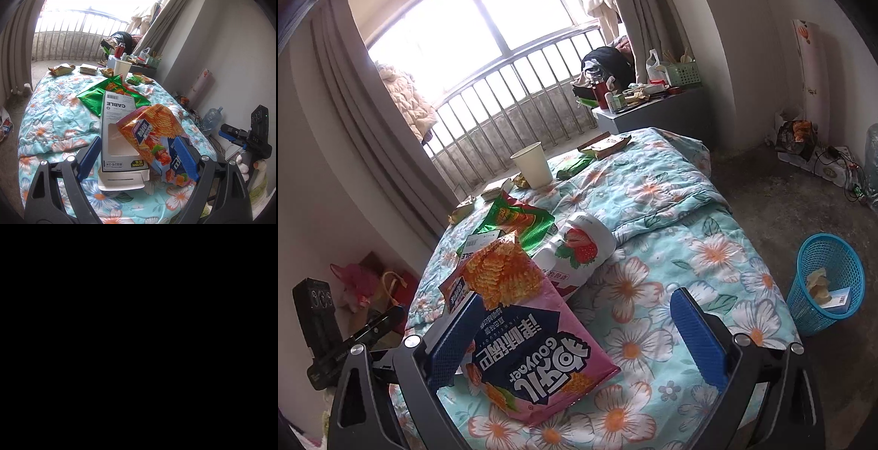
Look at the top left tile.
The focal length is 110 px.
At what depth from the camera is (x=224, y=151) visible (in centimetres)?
122.8

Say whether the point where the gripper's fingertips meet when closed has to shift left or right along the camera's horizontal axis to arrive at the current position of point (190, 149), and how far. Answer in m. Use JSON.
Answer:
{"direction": "right", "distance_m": 0.049}

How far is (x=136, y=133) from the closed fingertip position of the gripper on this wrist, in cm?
4.8

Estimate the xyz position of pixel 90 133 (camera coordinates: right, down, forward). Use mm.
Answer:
(-100, 49, 198)

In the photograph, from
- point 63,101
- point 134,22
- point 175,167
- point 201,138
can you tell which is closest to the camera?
point 175,167

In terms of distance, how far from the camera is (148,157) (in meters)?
0.164

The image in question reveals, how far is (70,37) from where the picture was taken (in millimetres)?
1335

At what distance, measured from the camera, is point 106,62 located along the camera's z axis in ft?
6.319

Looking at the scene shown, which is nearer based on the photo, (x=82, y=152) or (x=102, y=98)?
(x=82, y=152)

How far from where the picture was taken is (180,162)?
18.3 centimetres

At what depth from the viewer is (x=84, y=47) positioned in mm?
1660

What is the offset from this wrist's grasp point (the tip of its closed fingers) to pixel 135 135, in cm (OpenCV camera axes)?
(-0.7, 0.8, 4.6)

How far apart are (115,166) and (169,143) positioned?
110mm

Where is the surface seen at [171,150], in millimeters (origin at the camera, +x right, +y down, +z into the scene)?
(61, 77, 186)

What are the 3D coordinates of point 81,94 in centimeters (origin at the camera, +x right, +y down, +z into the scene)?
(-15.2, -4.1, 25.2)

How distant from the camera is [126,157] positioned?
0.167 m

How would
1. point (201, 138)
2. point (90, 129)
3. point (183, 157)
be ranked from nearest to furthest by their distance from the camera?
point (183, 157), point (90, 129), point (201, 138)

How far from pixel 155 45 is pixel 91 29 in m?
1.329

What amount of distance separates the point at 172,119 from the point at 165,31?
1555mm

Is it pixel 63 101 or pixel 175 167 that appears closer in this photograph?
pixel 175 167

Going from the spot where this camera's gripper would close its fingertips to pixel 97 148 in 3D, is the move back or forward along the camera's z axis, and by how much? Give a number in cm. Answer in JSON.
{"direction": "back", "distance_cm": 3.6}

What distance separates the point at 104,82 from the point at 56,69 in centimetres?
20.7

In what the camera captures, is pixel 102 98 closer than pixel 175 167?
No

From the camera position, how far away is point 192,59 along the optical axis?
1.418 metres

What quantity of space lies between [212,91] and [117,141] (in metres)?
1.782

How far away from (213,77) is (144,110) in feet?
5.727

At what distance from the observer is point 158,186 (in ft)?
0.550
